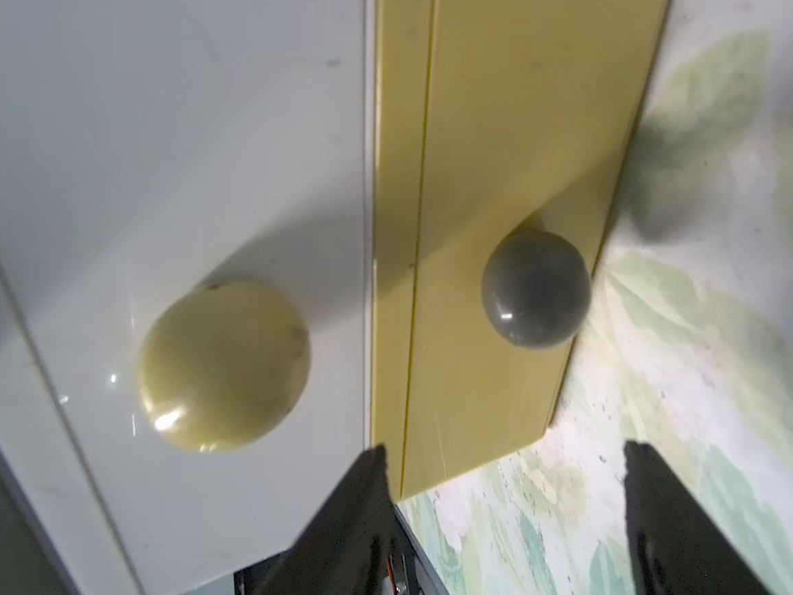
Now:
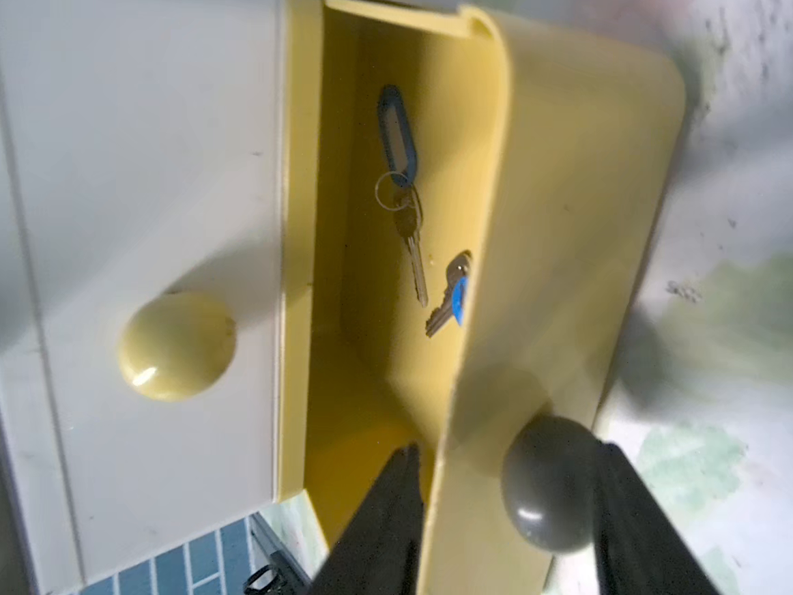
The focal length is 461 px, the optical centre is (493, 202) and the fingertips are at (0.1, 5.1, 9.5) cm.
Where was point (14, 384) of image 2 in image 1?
[7, 406]
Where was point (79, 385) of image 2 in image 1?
[99, 408]
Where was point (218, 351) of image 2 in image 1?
[280, 382]
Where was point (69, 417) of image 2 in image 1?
[93, 444]
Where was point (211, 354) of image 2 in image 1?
[268, 390]
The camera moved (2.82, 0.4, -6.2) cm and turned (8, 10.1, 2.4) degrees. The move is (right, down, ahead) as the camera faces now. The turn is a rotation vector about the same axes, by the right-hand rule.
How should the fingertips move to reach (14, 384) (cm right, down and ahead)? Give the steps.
Same point in image 1: (7, 406)
Lens distortion: small
With the camera's turn undone = (7, 406) rotated by (-8, -10.1, -2.4) degrees = (-258, 589)
Disparity in x = -258 − 14 = -272 px
Pixels from centre = -258 − 493 = -751 px
Depth = (focal length × move right − pixels from centre × move ahead) / disparity = (461 × 2.82 − (-751) × (-6.2)) / (-272) = (1300.02 − 4656.2) / (-272) = -3356.18 / (-272) = 12.3 cm
Right of the camera ≈ -12.9 cm
Down from the camera ≈ 4.6 cm
Offset = (right, down, depth) − fingertips = (-12.9, 4.6, 12.3) − (0.1, 5.1, 9.5) = (-13.0, -0.5, 2.8) cm
Between the fingers? no
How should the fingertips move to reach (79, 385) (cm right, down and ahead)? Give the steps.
Same point in image 1: (99, 408)
Lens distortion: small
With the camera's turn undone = (99, 408) rotated by (-8, -10.1, -2.4) degrees = (-104, 570)
Disparity in y = 570 − 385 = 185 px
Pixels from centre = 570 − 202 = 368 px
Depth = (focal length × move down − pixels from centre × move ahead) / disparity = (461 × 0.4 − 368 × (-6.2)) / 185 = (184.4 − (-2281.6)) / 185 = 2466 / 185 = 13.3 cm
Right of the camera ≈ -12.0 cm
Down from the camera ≈ 4.9 cm
Offset = (right, down, depth) − fingertips = (-12.0, 4.9, 13.3) − (0.1, 5.1, 9.5) = (-12.1, -0.2, 3.8) cm
Between the fingers? no
